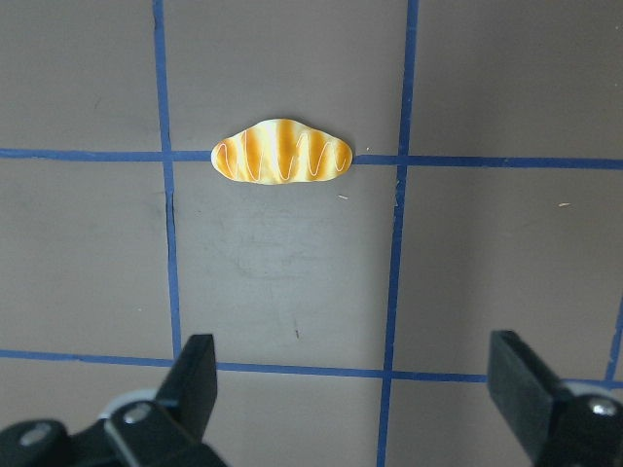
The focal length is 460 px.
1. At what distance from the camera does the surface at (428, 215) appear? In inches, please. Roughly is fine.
18
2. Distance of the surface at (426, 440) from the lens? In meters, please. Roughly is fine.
0.53
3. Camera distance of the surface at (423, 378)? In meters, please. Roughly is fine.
0.51
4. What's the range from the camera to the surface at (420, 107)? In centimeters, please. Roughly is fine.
44
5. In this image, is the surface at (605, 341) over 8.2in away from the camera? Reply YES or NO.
YES
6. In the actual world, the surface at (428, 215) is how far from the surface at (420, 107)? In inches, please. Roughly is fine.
4
